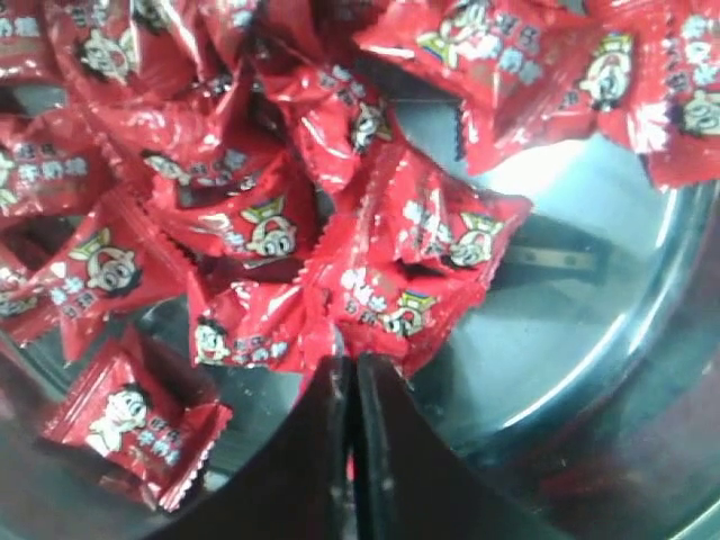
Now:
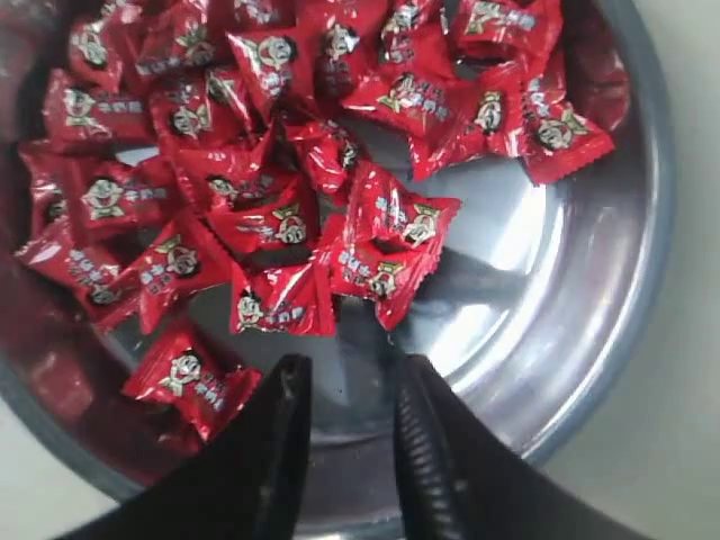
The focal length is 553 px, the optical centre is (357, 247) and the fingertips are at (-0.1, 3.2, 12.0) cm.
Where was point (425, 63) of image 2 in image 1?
out of view
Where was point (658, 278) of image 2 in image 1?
out of view
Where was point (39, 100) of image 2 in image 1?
out of view
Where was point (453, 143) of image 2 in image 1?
[541, 122]
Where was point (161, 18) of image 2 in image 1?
out of view
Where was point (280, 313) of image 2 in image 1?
[253, 351]
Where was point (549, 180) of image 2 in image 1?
[683, 181]
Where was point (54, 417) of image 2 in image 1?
out of view
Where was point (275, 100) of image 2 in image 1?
[242, 33]
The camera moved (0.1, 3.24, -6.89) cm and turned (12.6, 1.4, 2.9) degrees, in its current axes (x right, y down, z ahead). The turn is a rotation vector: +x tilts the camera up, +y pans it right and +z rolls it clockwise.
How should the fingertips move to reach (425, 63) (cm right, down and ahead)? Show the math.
Same point in image 1: out of view, so can't triangulate
Depth by eye: about 18.1 cm
Right of the camera = (x - centre x) * depth / focal length = (425 - 357) * 18.1 / 553 = 2.2 cm
Down from the camera = (y - centre y) * depth / focal length = (63 - 247) * 18.1 / 553 = -6.0 cm
From the fingertips = (right, down, depth) - fingertips = (2.2, -6.0, 18.1) - (-0.1, 3.2, 12.0) = (2.3, -9.2, 6.1) cm
Is that point where the fingertips would close? no
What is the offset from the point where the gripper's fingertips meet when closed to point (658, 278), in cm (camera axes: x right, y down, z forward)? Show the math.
Same point in image 1: out of view, so can't triangulate
Depth by eye: about 16.4 cm
Right of the camera = (x - centre x) * depth / focal length = (658 - 357) * 16.4 / 553 = 8.9 cm
Down from the camera = (y - centre y) * depth / focal length = (278 - 247) * 16.4 / 553 = 0.9 cm
From the fingertips = (right, down, depth) - fingertips = (8.9, 0.9, 16.4) - (-0.1, 3.2, 12.0) = (9.0, -2.3, 4.4) cm
Is that point where the fingertips would close? no
